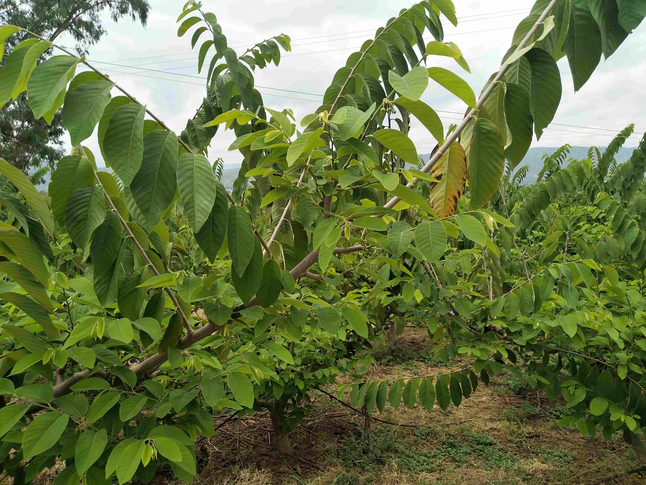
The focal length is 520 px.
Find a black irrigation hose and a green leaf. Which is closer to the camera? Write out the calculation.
Black irrigation hose: pixel (362, 412), depth ≈ 256.8 cm
Green leaf: pixel (155, 175), depth ≈ 87.9 cm
Depths: 87.9 < 256.8
Closer to the camera: green leaf
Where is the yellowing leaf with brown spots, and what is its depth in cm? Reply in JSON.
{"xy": [448, 180], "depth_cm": 96.7}
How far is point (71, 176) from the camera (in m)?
0.950
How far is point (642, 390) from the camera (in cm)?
161.4
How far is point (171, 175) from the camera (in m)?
0.886
